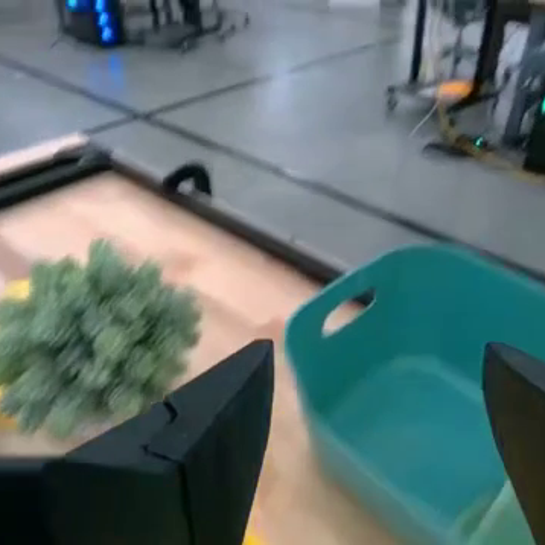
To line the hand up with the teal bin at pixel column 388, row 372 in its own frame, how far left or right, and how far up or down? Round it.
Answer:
right 4 centimetres and down 19 centimetres
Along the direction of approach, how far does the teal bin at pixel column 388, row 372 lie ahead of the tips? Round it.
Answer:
30 centimetres
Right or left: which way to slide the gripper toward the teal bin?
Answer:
right
